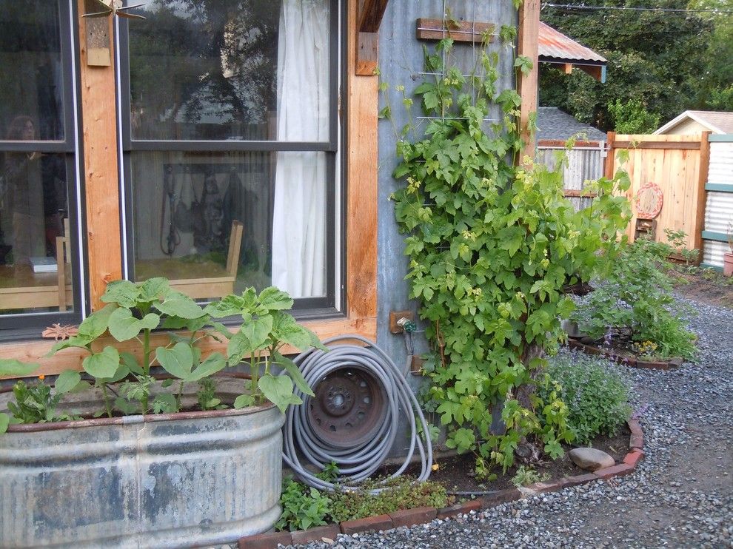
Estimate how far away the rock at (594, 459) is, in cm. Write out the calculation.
Edge pixels: (568, 451), (615, 464)
Real span ≈ 29.3 cm
Apparent span = √((615 − 568)² + (464 − 451)²) = 49 px
Focal length ≈ 750 px
Distance = focal length × real span / apparent span = 750 × 29.3 / 49 = 448.5 cm
